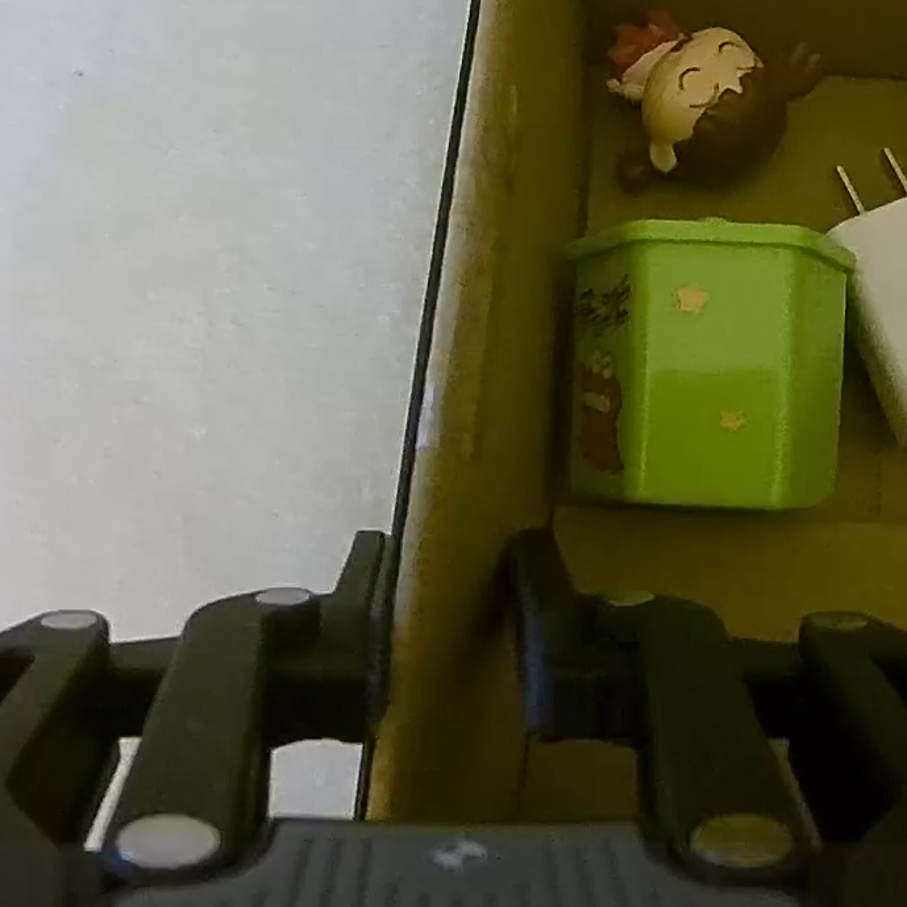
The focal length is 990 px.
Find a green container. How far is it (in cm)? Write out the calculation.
Position in the image: (715, 363)
Endpoints: (693, 509), (713, 218)
Size in the image = √((713 - 693)² + (509 - 218)²) = 292 px
Real size ≈ 4.9 cm
Distance = focal length · real size / size in the image = 990 · 4.9 / 292 = 16.6 cm
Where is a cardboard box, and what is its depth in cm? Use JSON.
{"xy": [458, 285], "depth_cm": 12.4}
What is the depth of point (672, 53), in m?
0.203
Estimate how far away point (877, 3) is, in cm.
19.7
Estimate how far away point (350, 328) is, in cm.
24.2
